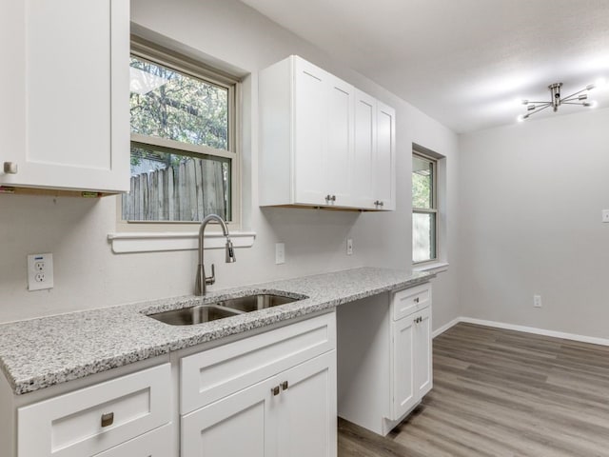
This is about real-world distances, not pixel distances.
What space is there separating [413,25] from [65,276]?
229 cm

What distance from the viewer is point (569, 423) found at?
2.22m

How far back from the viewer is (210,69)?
1949 millimetres

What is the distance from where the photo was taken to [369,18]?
212cm

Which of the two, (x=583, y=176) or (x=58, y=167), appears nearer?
(x=58, y=167)

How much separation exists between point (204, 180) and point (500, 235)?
150 inches

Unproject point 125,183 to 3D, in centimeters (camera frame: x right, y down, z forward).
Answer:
(-60, -15, 118)

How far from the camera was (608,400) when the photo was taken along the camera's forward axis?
8.22ft

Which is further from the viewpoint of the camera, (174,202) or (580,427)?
(580,427)

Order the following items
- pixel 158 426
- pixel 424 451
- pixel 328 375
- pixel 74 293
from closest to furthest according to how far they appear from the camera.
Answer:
pixel 158 426 < pixel 74 293 < pixel 328 375 < pixel 424 451

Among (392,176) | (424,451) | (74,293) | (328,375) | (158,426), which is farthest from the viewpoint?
(392,176)

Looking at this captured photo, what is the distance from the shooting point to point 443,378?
2877mm

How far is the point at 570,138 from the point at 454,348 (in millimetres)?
2585

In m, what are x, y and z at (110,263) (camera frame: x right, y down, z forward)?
(-0.79, 0.14, 1.45)

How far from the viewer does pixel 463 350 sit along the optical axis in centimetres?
352

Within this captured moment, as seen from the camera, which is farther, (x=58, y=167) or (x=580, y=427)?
(x=580, y=427)

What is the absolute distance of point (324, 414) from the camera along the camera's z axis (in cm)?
158

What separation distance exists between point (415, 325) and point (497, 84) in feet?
7.31

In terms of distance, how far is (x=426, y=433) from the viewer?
2113 mm

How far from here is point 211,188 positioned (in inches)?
77.4

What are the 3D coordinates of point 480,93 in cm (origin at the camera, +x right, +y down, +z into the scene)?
(161, -124, 326)

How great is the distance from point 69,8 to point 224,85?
1026 mm

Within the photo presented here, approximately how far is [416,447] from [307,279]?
1116 mm
